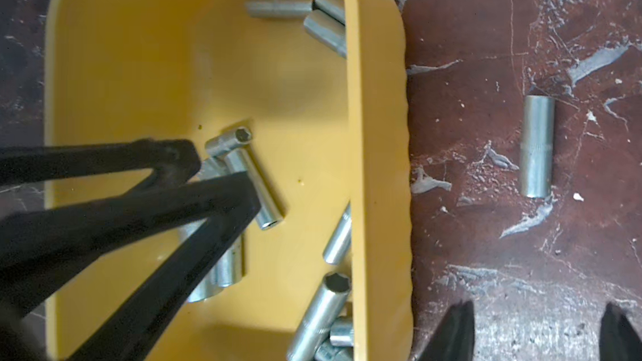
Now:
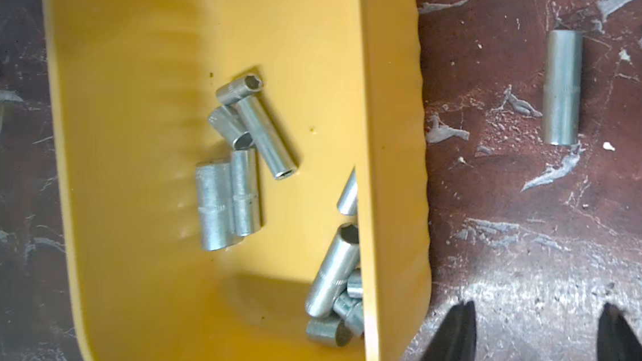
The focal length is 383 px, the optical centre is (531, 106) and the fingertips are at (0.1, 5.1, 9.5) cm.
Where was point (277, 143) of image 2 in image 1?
[264, 194]
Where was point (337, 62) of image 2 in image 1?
[325, 118]
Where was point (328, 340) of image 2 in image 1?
out of view
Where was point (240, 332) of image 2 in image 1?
out of view
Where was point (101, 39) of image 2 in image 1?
[99, 97]
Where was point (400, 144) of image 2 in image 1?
[389, 198]
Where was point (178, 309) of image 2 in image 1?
out of view
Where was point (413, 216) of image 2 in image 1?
[400, 263]
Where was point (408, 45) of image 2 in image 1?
[398, 105]
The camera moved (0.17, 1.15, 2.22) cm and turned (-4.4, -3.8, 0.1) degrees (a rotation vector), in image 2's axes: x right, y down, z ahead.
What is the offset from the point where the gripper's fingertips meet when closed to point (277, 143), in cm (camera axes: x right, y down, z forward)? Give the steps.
Same point in image 1: (264, 194)
Lens distortion: small
With the camera's turn undone = (264, 194) rotated by (4.4, 3.8, -0.1) degrees = (304, 161)
Shift in x = 304 − 277 = 27 px
Pixels from centre = 304 − 531 = -227 px
Depth = (focal length × move right − pixels from centre × move ahead) / shift = (383 × 0.17 − (-227) × 2.22) / 27 = (65.11 − (-503.94)) / 27 = 569.05 / 27 = 21.1 cm
Right of the camera = (x − centre x) × depth / focal length = (277 − 531) × 21.1 / 383 = -14.0 cm
Down from the camera = (y − centre y) × depth / focal length = (143 − 106) × 21.1 / 383 = 2.0 cm
From the fingertips = (right, down, depth) − fingertips = (-14.0, 2.0, 21.1) − (0.1, 5.1, 9.5) = (-14.1, -3.1, 11.6) cm
If I closed now, would that point be between the fingertips? no
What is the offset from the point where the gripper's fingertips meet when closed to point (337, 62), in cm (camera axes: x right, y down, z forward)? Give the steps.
Same point in image 1: (325, 118)
Lens distortion: small, but non-square pixels can throw off triangulation
Depth by eye ≈ 21.1 cm
Right of the camera = (x − centre x) × depth / focal length = (337 − 531) × 21.1 / 383 = -10.7 cm
Down from the camera = (y − centre y) × depth / focal length = (62 − 106) × 21.1 / 383 = -2.4 cm
From the fingertips = (right, down, depth) − fingertips = (-10.7, -2.4, 21.1) − (0.1, 5.1, 9.5) = (-10.8, -7.5, 11.6) cm
If I closed now, would that point be between the fingertips? no
